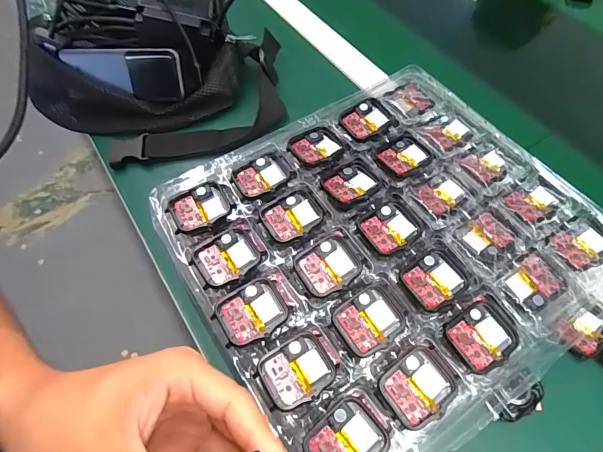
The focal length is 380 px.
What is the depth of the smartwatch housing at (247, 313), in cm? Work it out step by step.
Edges: (222, 329), (278, 293)
True span ≈ 4.5 cm
Span in the image = sqrt((278 - 222)^2 + (329 - 293)^2) = 67 px
Distance = focal length * true span / span in the image = 380 * 4.5 / 67 = 25.5 cm
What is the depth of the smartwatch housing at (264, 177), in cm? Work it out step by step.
Edges: (238, 190), (282, 165)
True span ≈ 4.2 cm
Span in the image = sqrt((282 - 238)^2 + (190 - 165)^2) = 51 px
Distance = focal length * true span / span in the image = 380 * 4.2 / 51 = 31.3 cm
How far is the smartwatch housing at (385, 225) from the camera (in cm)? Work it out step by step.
Edges: (375, 209), (405, 246)
True span ≈ 3.6 cm
Span in the image = sqrt((405 - 375)^2 + (246 - 209)^2) = 48 px
Distance = focal length * true span / span in the image = 380 * 3.6 / 48 = 28.5 cm
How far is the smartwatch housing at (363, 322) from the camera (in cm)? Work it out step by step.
Edges: (343, 339), (393, 304)
True span ≈ 4.1 cm
Span in the image = sqrt((393 - 343)^2 + (339 - 304)^2) = 61 px
Distance = focal length * true span / span in the image = 380 * 4.1 / 61 = 25.5 cm
